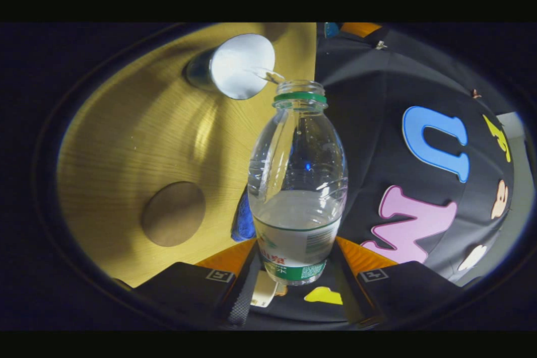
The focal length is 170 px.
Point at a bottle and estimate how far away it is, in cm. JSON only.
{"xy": [297, 173], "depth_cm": 8.6}
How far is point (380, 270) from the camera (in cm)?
7.6
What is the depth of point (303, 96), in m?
0.082
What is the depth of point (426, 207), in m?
0.466
